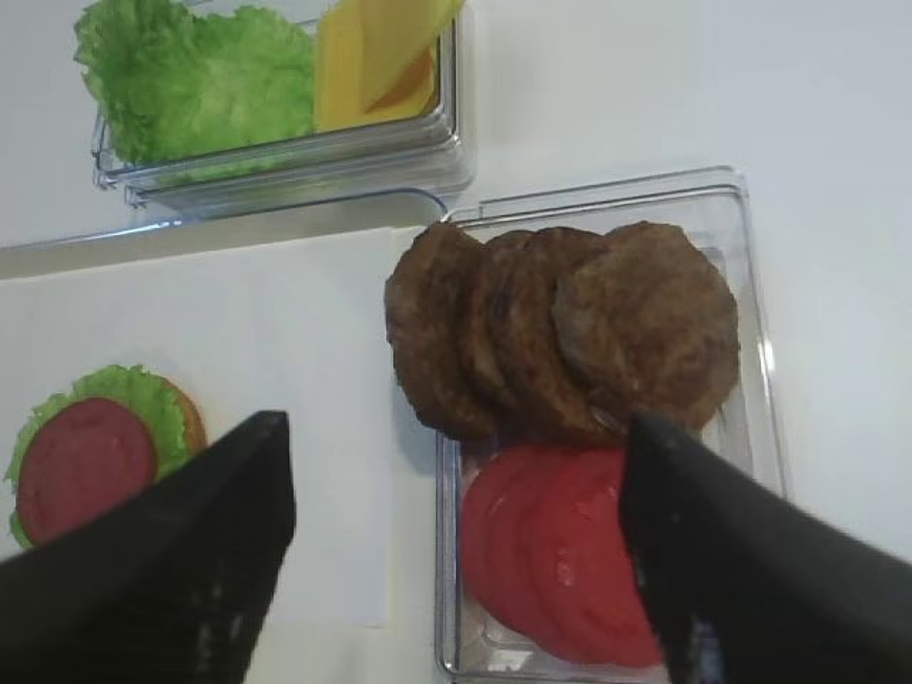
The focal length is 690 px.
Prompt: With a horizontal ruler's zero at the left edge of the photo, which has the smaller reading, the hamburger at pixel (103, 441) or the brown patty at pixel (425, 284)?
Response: the hamburger

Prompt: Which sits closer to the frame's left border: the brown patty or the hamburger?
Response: the hamburger

